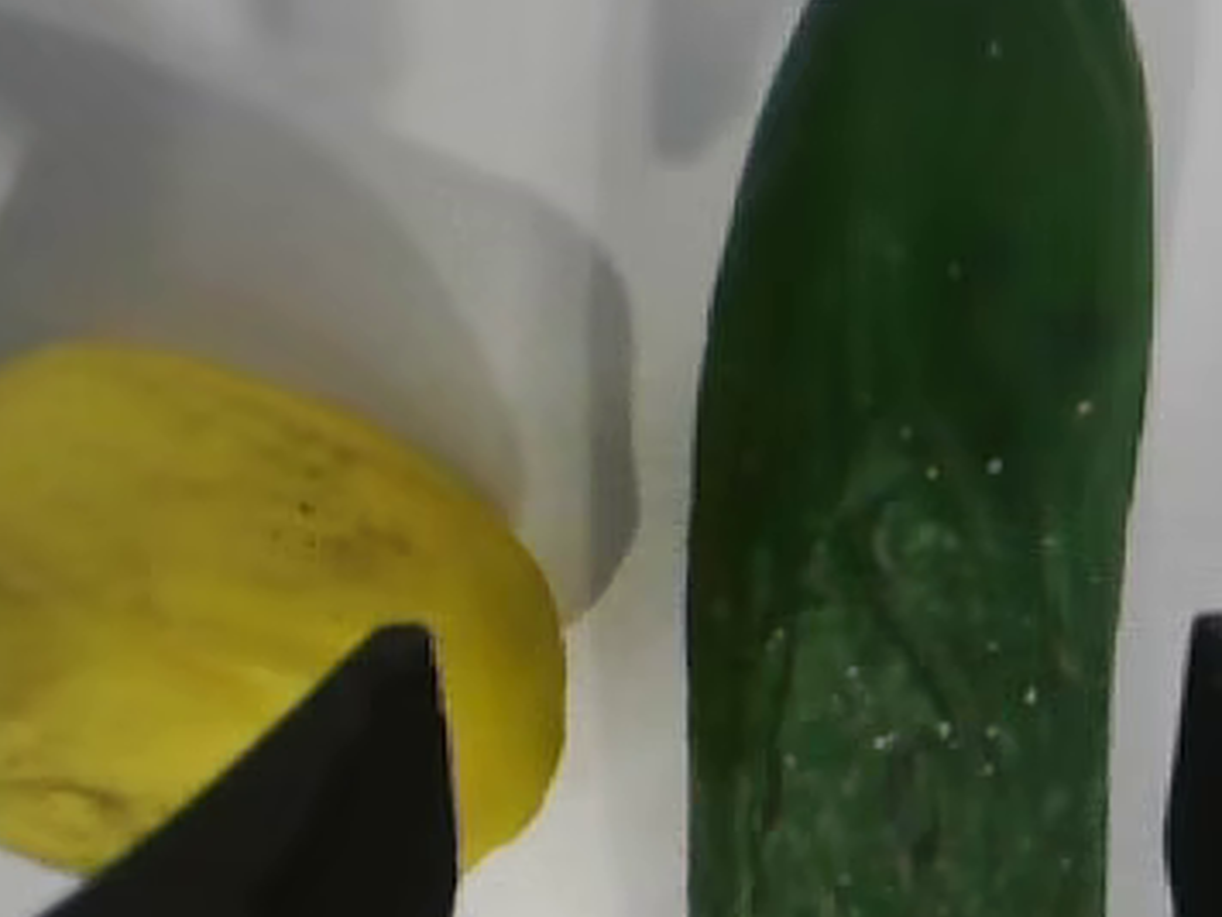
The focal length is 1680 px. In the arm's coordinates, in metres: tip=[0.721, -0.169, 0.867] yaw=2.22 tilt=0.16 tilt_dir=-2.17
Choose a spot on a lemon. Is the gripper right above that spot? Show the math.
Lemon: pixel (73, 568)
Where the gripper would land: (812, 569)
Offset right in the image ≈ -0.068 m
Offset up in the image ≈ -0.002 m
Image right, in the arm's axes = (cos(yaw), sin(yaw)) = (cos(2.22), sin(2.22)) = (-0.605, 0.797)
Image up, in the arm's axes = (-sin(yaw), cos(yaw)) = (-0.797, -0.605)
Move = offset right · image right + offset up · image up = -0.068 · (-0.605, 0.797) + (-0.002) · (-0.797, -0.605) = (0.043, -0.053) m
Goal = tip + move = (0.721, -0.169) + (0.043, -0.053) = (0.764, -0.222) m
Length of the move = √(0.043² + (-0.053)²) = 0.068 m
Lined up (within 0.02 m)? 0.068 ≥ 0.02, so no
